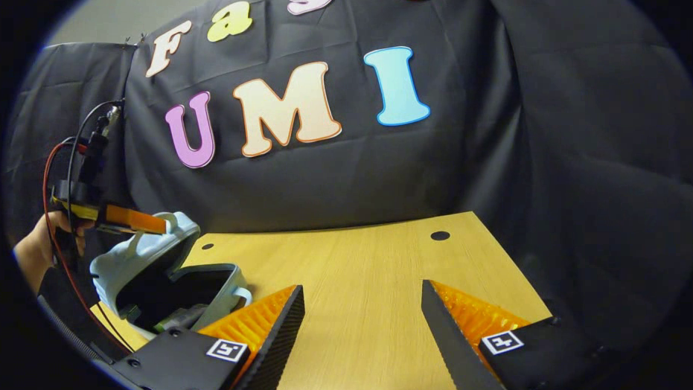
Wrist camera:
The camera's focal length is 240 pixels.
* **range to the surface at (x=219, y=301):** 38 centimetres.
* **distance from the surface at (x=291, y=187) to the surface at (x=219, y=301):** 50 centimetres.
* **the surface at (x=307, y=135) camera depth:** 74 centimetres.
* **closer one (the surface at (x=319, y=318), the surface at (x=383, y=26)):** The surface at (x=319, y=318).
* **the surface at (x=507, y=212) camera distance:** 73 centimetres.
